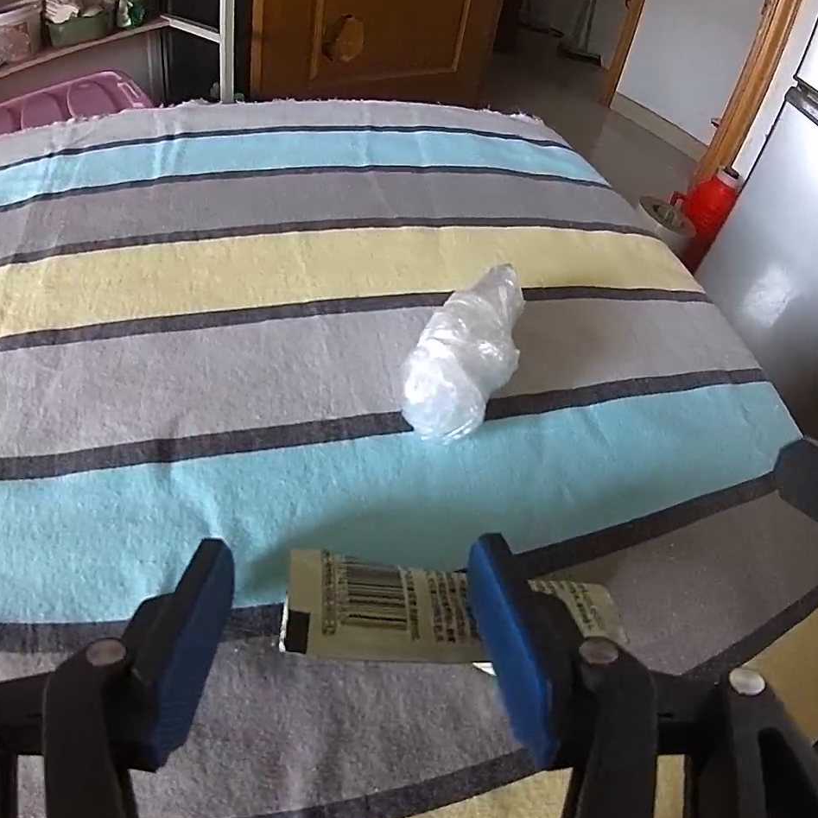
1. At a 50 mm opening, is the crumpled plastic bag at (464, 367) narrow enough for the gripper fingers?
yes
2. In the image, should the crumpled plastic bag at (464, 367) move up or down to reach the flat wrapper?
down
